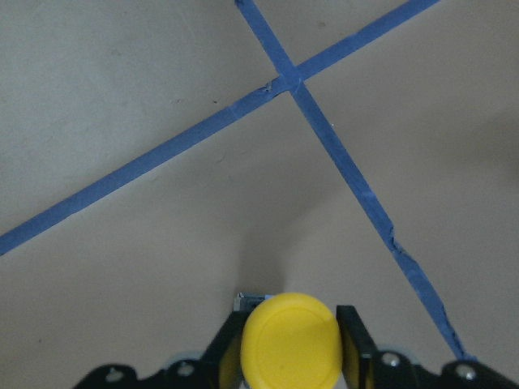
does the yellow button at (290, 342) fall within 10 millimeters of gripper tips no
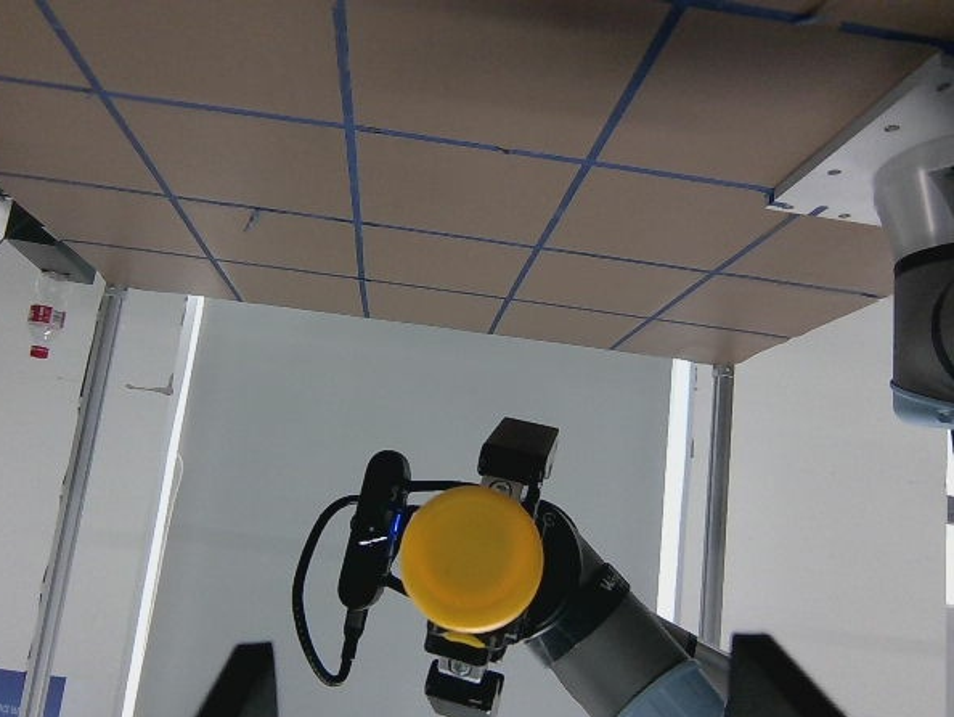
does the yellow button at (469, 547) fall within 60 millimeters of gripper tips yes
